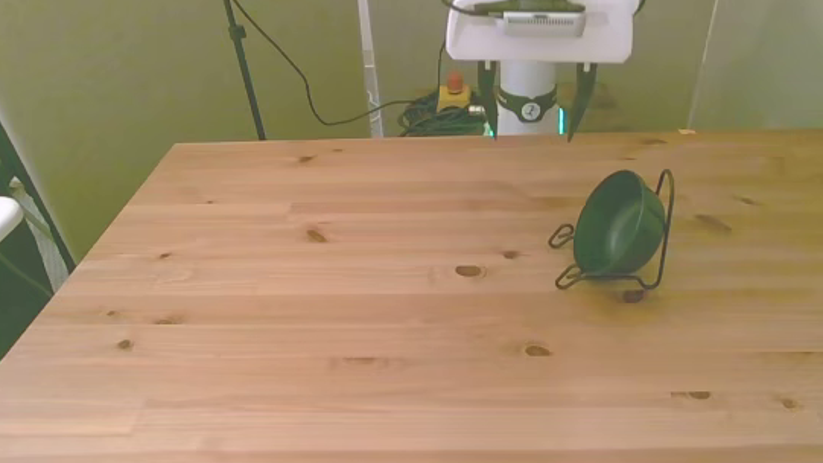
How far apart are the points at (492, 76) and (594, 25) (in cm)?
12.2
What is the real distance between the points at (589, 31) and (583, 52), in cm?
2.3
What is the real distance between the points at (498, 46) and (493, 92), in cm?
5.6
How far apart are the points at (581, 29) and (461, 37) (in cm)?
12.7
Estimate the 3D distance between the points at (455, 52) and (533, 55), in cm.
8.4
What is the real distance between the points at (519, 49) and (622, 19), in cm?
11.0
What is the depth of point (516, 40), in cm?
64.4
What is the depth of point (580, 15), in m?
0.625
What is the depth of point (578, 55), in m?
0.643
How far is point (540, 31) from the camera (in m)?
0.636
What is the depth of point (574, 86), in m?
0.668
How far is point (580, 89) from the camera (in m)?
0.669
